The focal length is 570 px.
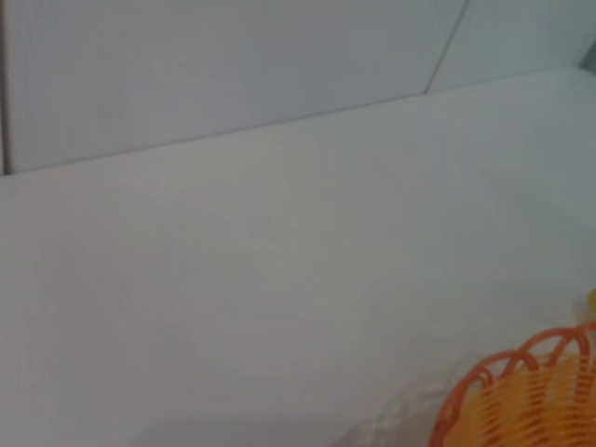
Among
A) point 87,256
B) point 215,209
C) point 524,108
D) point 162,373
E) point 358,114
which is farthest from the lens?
point 524,108

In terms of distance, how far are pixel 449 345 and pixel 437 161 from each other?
0.203 meters

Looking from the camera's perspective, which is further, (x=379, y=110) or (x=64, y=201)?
(x=379, y=110)

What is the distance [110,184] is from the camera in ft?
1.155

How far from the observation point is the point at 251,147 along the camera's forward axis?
42.3 cm

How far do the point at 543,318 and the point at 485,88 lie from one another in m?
0.349

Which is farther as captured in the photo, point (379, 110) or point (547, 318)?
point (379, 110)

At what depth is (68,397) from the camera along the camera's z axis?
24.3 cm

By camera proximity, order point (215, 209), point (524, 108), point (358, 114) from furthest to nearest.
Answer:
point (524, 108) > point (358, 114) > point (215, 209)

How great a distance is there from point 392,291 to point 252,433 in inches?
5.15

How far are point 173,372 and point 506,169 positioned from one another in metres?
0.358

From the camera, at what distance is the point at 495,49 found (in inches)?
23.33

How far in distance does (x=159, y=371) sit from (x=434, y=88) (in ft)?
1.383

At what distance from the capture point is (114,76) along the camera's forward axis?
1.068 ft

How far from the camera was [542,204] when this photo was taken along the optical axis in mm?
469

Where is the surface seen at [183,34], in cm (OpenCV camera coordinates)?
(-6.3, -11.2, 33.5)

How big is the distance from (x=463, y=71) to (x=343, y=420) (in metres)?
0.425

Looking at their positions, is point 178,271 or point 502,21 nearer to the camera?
point 178,271

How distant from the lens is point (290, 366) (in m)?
0.283

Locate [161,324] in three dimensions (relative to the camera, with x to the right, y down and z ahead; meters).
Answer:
(-0.065, 0.049, 0.283)

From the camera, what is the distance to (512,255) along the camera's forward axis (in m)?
0.403

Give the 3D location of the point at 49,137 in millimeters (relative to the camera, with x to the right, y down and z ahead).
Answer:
(-140, -51, 331)

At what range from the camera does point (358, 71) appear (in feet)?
1.541
